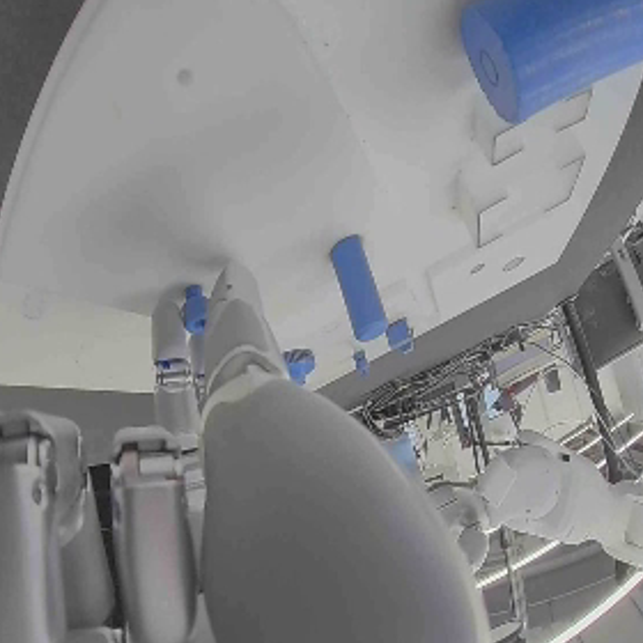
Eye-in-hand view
quick q: the surface at x=288, y=189 farther from cam than the surface at x=125, y=354? Answer: no
How far apart are the surface at x=125, y=354 and the surface at x=288, y=189 in real space, point to point? Answer: Measured point to point, the surface at x=125, y=354 and the surface at x=288, y=189 are 138 mm apart.
how far away is the surface at x=375, y=393 from the camera in this shot Answer: The camera sees the surface at x=375, y=393 at a depth of 727 mm.
Distance of the surface at x=70, y=212 relative to the surface at x=274, y=53? Answer: The Euclidean distance from the surface at x=274, y=53 to the surface at x=70, y=212 measures 76 mm.
